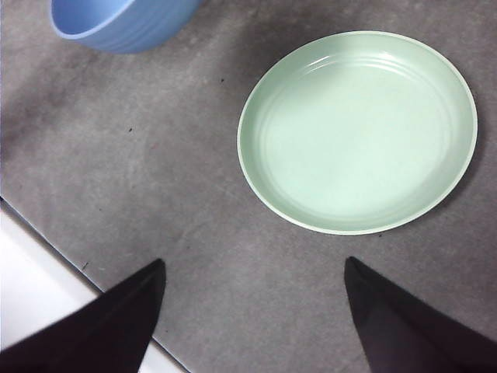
1. What's the planar correction from the current tool axis to the white strip?
left 20.7 centimeters, down 17.1 centimeters
2. The bowl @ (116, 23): how far in front of the fingers, along the direction the hand points?
about 15.6 centimeters
3. In the gripper's frame, what is the left/right and up/down move toward the plate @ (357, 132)?
right 9.5 centimeters, up 0.0 centimeters
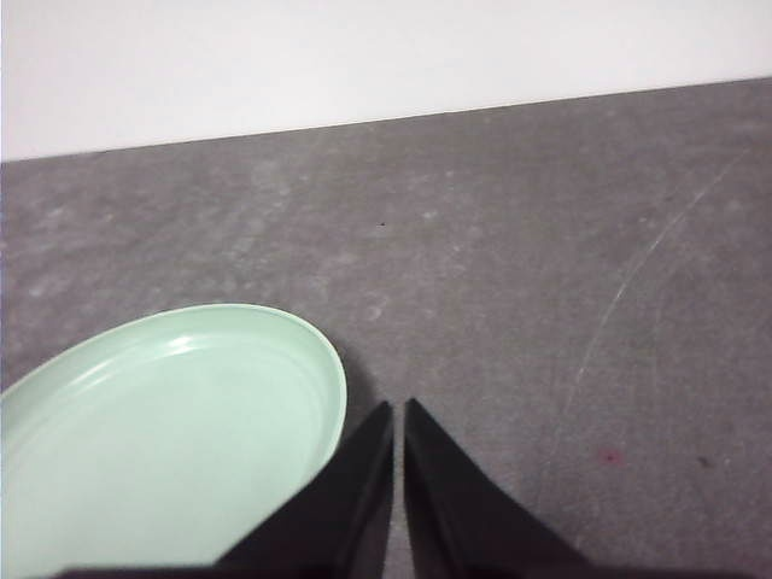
4. What's the planar correction from the current tool axis to the green plate @ (157, 434)?
left 12.8 centimeters, down 10.7 centimeters
5. The green plate @ (157, 434): how far in front of the fingers, along the direction the hand points?
about 14.1 centimeters
